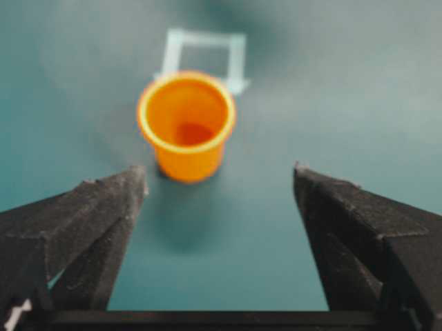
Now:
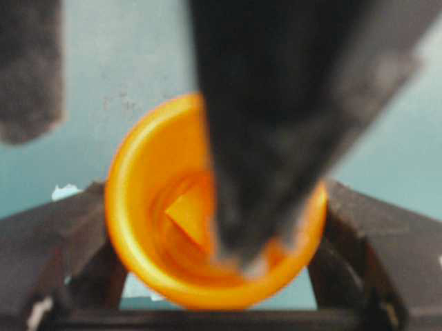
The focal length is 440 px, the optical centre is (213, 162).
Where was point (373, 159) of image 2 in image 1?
[365, 36]
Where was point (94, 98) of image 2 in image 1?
out of view
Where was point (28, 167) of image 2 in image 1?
[156, 19]
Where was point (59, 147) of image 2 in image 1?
[175, 11]
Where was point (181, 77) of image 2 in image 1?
out of view
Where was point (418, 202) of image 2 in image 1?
[391, 60]
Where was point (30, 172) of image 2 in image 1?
[156, 21]
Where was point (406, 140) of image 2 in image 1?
[386, 29]
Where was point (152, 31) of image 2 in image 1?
out of view
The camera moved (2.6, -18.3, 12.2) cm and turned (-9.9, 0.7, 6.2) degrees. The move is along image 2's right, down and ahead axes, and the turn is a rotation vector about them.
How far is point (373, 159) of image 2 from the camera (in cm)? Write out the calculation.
Same point in image 1: (365, 36)
Lens distortion: small
With the camera's turn undone = (365, 36) rotated by (9.9, -0.7, -6.2) degrees = (350, -68)
Disparity in y = -68 - 159 = -227 px
Pixels from centre = -68 - 162 = -230 px
Depth = (focal length · move down - pixels from centre · move ahead) / disparity = (440 · (-18.3) - (-230) · 12.2) / (-227) = (-8052 - (-2806)) / (-227) = -5246 / (-227) = 23.1 cm
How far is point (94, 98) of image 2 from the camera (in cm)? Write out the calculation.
Same point in image 1: out of view, so can't triangulate
Depth by eye ≈ 23.7 cm
